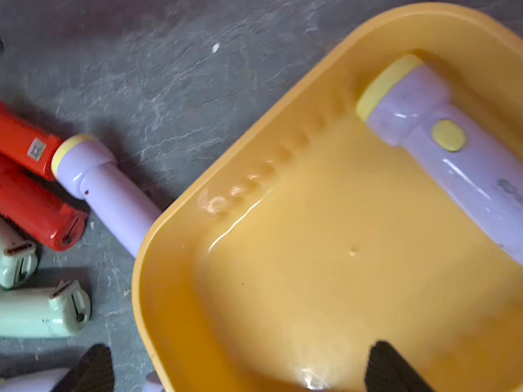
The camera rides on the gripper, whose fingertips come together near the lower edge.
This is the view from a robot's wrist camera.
The distance from the fingertips to the orange tray at pixel (314, 250) is 16.1 cm.
